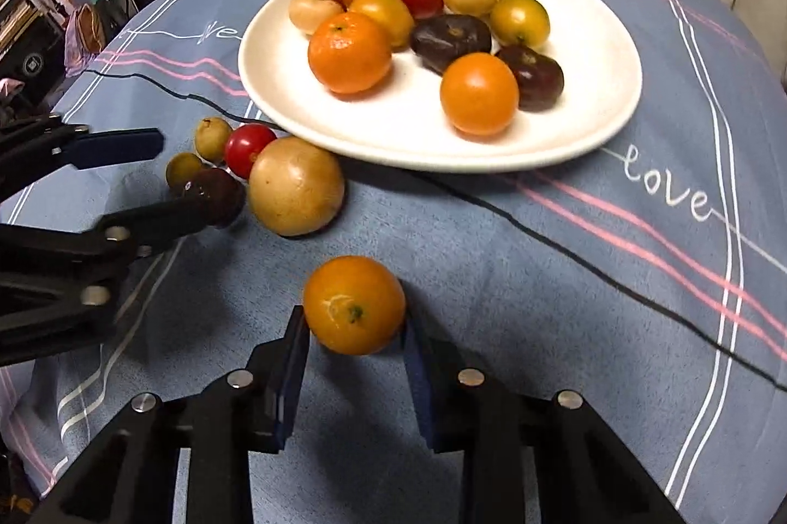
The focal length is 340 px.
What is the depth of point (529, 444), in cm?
6.1
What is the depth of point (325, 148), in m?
0.136
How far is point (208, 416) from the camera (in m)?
0.060
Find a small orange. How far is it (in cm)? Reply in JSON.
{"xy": [477, 86], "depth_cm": 12.8}
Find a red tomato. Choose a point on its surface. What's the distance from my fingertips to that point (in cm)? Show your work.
Where the fingertips would meet: pixel (359, 322), depth ≈ 12.9 cm
Red tomato: pixel (247, 140), depth ≈ 16.1 cm
Ahead = object depth − fingertip depth = 16.1 − 12.9 = 3.2 cm
Right of the fingertips ≈ -5.7 cm
Down from the fingertips ≈ -8.2 cm
Distance = √(ahead² + right² + down²) = √(3.2² + (-5.7)² + (-8.2)²) = 10.5 cm
